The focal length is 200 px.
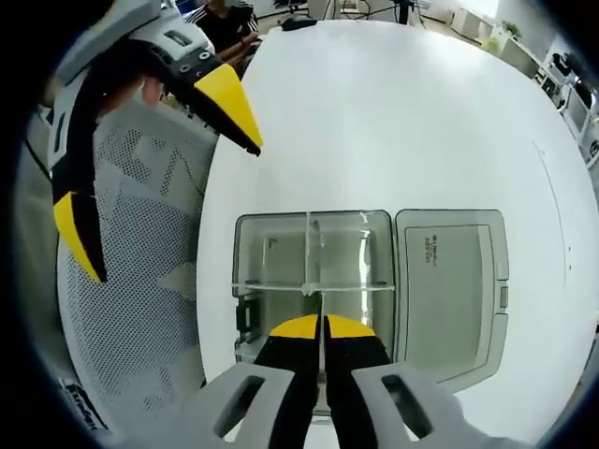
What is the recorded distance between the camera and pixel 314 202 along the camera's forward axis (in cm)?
19.2

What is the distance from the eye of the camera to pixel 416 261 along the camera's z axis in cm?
14.0

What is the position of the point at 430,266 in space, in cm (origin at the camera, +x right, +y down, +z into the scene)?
(9.4, 3.1, 13.8)

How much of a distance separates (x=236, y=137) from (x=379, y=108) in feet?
0.715

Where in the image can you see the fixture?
[253, 253]

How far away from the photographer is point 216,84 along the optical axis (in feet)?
0.192

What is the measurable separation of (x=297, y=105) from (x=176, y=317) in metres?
0.319

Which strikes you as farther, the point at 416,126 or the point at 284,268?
the point at 416,126

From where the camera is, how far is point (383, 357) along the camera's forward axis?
0.200ft

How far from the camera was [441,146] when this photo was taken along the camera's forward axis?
192 millimetres

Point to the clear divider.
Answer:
(308, 253)

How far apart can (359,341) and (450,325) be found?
12.1 centimetres

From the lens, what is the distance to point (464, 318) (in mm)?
128

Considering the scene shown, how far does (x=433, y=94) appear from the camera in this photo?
215 mm

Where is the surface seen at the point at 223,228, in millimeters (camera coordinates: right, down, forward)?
(-100, 1, 198)

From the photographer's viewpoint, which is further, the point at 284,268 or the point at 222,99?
the point at 284,268

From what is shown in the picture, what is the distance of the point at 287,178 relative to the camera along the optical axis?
202mm

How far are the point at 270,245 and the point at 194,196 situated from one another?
138 mm

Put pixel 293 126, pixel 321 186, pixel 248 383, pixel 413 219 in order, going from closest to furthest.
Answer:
1. pixel 248 383
2. pixel 413 219
3. pixel 321 186
4. pixel 293 126
